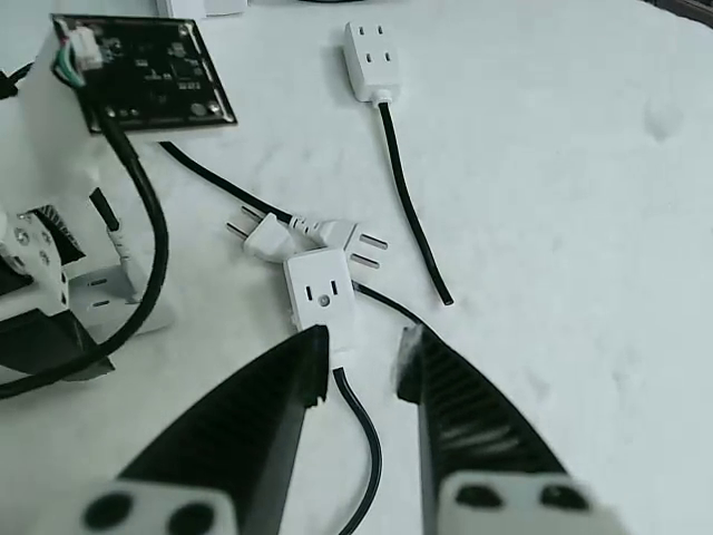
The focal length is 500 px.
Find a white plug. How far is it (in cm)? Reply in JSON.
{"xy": [370, 50], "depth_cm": 30.0}
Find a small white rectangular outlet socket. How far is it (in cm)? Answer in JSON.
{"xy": [318, 273], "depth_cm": 23.6}
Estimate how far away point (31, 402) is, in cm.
22.4
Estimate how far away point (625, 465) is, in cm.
24.9
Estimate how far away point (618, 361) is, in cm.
26.9
